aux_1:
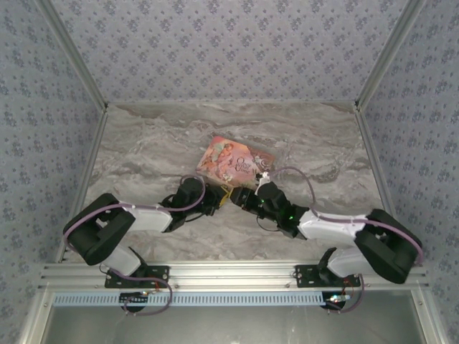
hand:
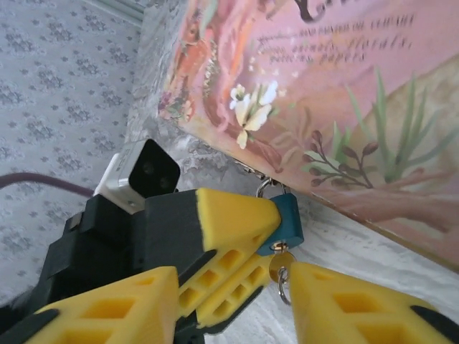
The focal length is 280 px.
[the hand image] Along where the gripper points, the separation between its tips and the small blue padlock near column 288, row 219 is 1.4 in.
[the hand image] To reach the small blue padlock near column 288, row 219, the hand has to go right.
